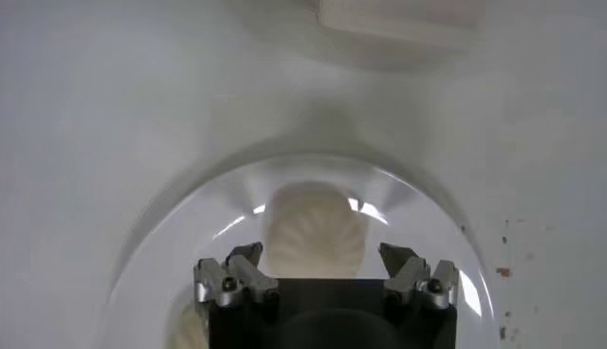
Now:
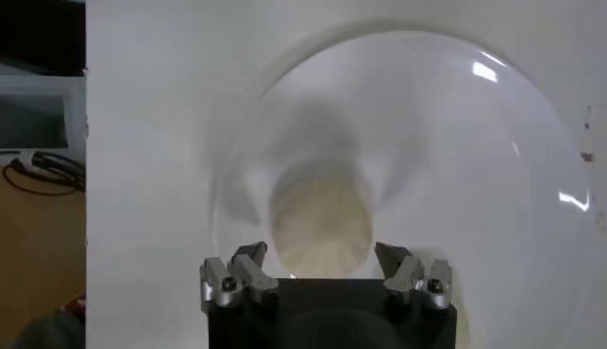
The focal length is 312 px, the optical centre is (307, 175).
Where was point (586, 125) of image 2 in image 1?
[504, 239]
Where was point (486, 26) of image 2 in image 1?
[404, 138]
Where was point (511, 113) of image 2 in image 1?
[423, 232]
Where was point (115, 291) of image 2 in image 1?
out of view
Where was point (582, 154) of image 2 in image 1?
[499, 269]
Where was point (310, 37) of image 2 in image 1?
[220, 147]
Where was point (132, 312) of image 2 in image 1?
out of view
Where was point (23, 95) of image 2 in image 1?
out of view
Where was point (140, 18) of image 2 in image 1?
[39, 123]
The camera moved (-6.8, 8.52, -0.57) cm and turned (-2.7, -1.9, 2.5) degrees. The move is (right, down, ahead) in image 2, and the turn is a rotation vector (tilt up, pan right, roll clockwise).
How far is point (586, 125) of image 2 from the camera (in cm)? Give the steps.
Match in image 1: (504, 239)
Lens distortion: small
With the camera's turn undone = (504, 239) rotated by (2.7, 1.9, -2.5) degrees = (519, 216)
Shift in y = 216 - 125 = 91 px
Pixels from centre = 216 - 175 = 41 px
Depth = (focal length × move down - pixels from centre × move ahead) / shift = (312 × 8.52 - 41 × (-0.57)) / 91 = (2658.24 - (-23.37)) / 91 = 2681.61 / 91 = 29.5 cm
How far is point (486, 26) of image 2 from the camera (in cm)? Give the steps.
Match in image 1: (404, 138)
Lens distortion: small
With the camera's turn undone = (404, 138) rotated by (2.7, 1.9, -2.5) degrees = (414, 118)
Shift in y = 118 - 26 = 92 px
Pixels from centre = 118 - 175 = -57 px
Depth = (focal length × move down - pixels from centre × move ahead) / shift = (312 × 8.52 - (-57) × (-0.57)) / 92 = (2658.24 - 32.49) / 92 = 2625.75 / 92 = 28.5 cm
